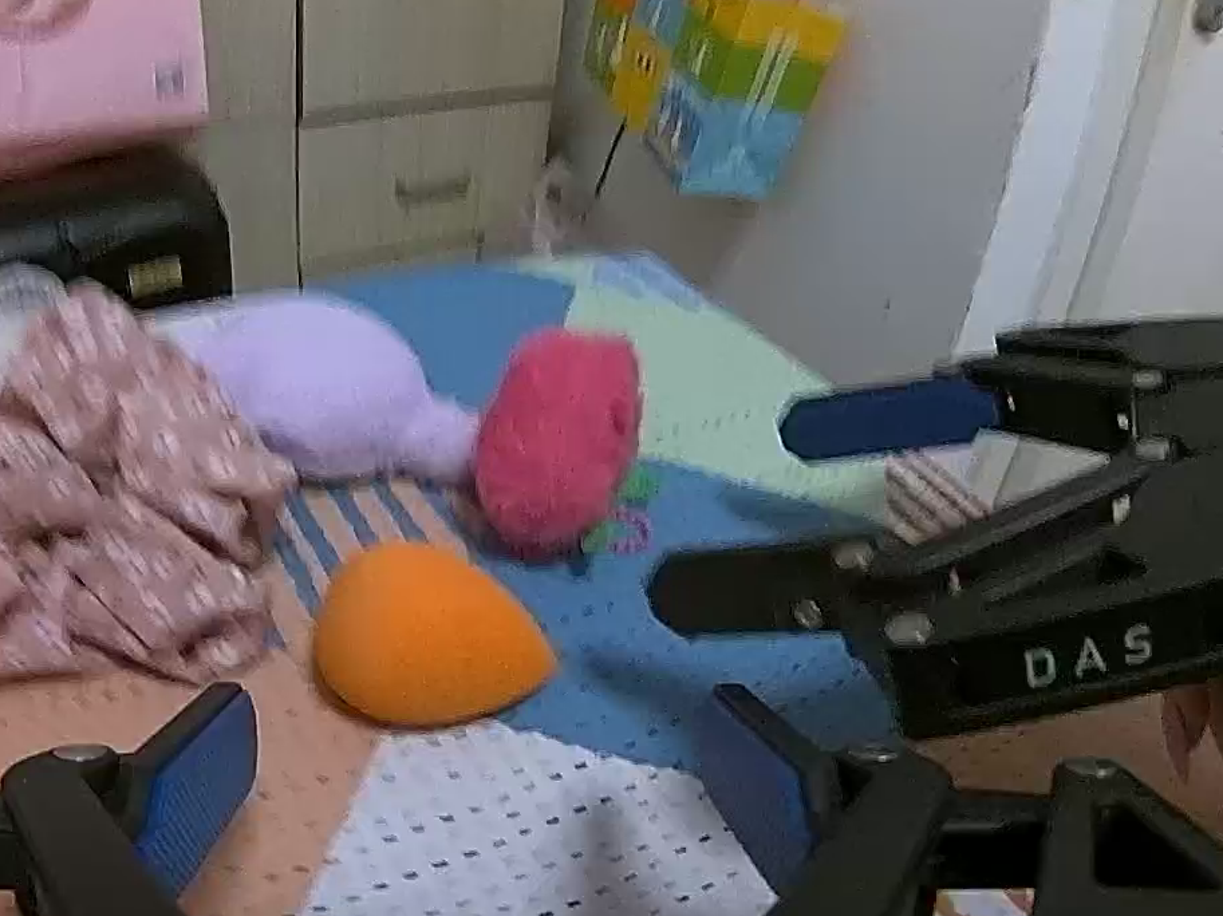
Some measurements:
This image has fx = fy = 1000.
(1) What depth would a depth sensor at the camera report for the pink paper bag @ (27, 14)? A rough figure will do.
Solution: ~730 mm
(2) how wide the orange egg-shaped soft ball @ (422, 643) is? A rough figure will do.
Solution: ~49 mm
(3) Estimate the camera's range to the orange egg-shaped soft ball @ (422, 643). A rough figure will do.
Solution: ~213 mm
